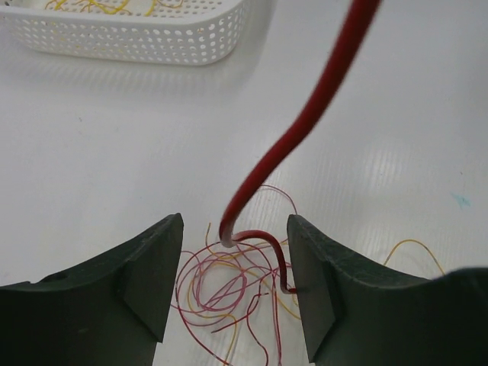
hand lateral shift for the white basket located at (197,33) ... Left: 4.4cm.
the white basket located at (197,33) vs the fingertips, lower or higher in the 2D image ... Higher.
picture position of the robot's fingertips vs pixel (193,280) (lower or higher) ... Higher.
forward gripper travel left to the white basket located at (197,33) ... 23.3cm.
